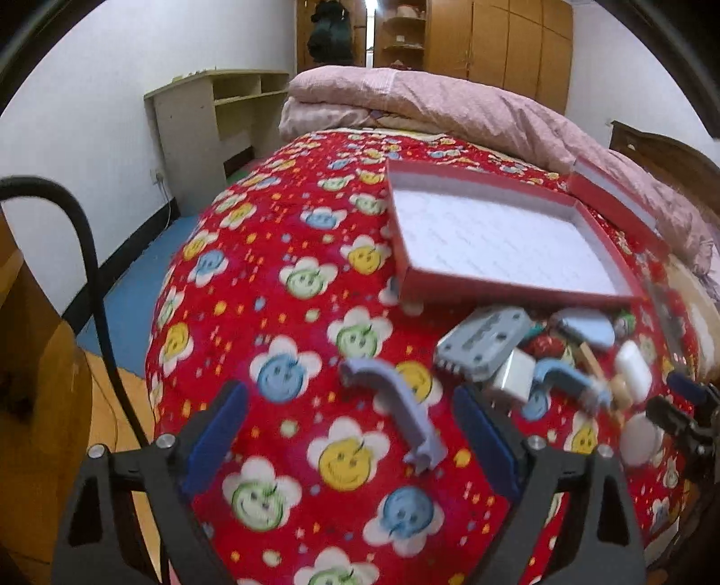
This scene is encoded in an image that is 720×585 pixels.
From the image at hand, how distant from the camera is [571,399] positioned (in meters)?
0.14

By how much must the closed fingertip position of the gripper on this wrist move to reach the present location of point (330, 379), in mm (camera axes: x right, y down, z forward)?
(-10, 6, 23)

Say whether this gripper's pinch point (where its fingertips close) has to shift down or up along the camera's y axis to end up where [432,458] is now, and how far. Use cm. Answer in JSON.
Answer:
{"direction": "down", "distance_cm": 3.6}

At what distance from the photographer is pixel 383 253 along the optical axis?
0.709 feet

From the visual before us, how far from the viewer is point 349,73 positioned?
24.25 inches

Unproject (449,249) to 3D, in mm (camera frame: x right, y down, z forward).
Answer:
(85, -49, 220)

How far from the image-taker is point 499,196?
279mm

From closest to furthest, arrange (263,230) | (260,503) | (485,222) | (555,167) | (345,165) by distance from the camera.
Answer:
(260,503) < (263,230) < (485,222) < (345,165) < (555,167)

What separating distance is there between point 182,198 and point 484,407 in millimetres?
1589

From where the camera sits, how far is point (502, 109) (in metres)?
0.57

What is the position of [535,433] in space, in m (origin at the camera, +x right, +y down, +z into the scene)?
(0.116, 0.078, 0.129)

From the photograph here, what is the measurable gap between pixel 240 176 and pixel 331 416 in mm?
1989

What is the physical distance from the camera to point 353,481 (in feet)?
0.39

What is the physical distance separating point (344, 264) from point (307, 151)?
30.8cm

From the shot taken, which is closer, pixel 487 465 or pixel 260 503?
pixel 487 465

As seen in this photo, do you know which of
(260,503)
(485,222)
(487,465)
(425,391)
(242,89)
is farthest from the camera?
(242,89)

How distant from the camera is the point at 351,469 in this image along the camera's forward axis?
0.12 meters

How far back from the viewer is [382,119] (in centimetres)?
64.8

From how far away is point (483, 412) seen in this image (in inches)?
3.33

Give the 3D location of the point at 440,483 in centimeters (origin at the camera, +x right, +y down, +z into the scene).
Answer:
(4.8, 9.2, 11.8)

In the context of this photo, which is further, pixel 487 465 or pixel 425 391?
pixel 425 391

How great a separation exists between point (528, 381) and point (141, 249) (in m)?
1.48

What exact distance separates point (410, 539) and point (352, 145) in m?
0.54

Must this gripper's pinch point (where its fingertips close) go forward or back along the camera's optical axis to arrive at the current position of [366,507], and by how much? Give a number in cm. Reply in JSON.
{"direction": "back", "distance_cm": 2.0}

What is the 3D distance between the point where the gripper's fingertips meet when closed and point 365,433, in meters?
0.03

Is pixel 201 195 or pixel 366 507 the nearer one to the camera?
pixel 366 507

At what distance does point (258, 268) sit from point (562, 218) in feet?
1.25
